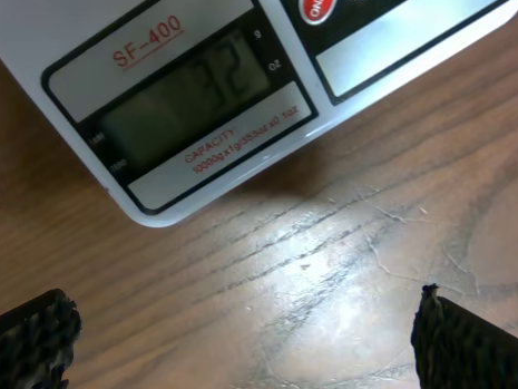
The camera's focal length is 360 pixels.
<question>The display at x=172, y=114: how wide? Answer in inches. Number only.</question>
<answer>0.9</answer>
